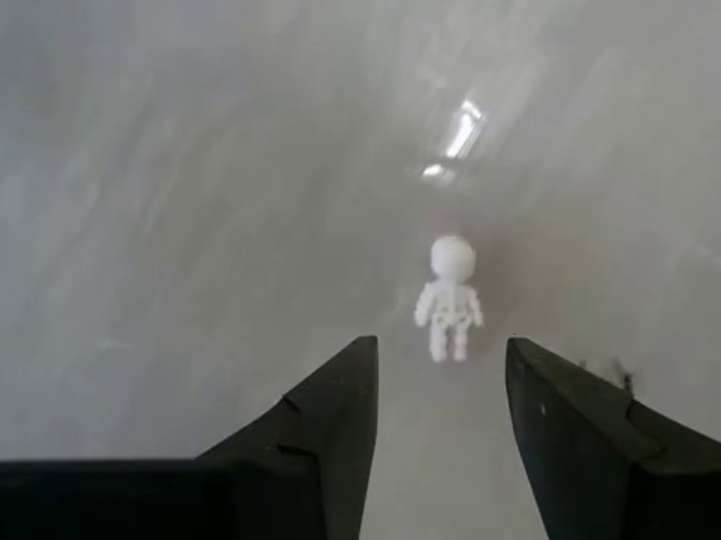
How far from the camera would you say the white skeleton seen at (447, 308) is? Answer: 14.3cm
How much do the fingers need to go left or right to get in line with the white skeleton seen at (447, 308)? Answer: 0.4cm to the right
